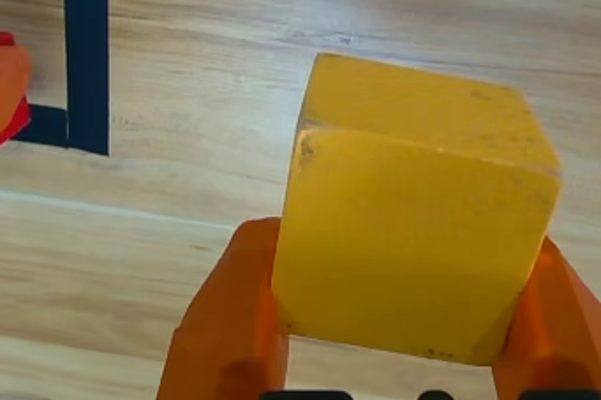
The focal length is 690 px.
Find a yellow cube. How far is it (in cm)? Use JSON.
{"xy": [425, 177], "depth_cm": 10.9}
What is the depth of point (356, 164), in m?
0.108
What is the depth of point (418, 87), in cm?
12.7
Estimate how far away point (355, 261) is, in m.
0.116
